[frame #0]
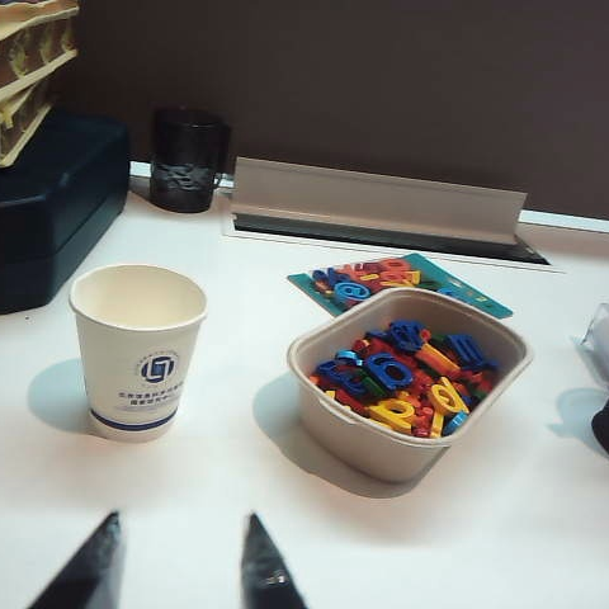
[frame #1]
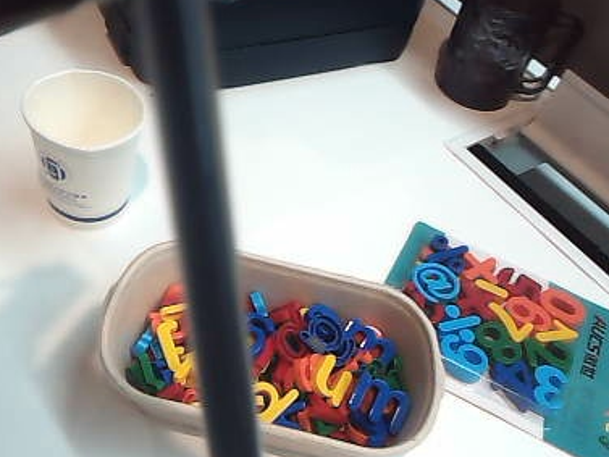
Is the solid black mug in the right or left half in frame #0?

Left

